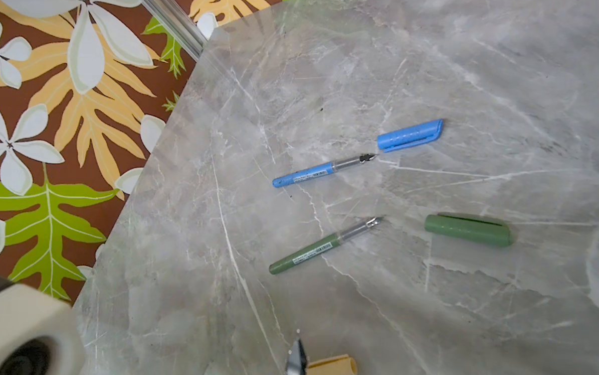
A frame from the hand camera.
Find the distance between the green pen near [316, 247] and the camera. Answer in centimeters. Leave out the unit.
32
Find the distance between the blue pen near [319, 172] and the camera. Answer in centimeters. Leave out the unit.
37
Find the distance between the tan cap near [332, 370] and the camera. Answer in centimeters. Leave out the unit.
25
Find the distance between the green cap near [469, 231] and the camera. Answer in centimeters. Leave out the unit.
25
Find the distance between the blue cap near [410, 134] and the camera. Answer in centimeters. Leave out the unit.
32
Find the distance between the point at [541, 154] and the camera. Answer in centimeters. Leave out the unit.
26
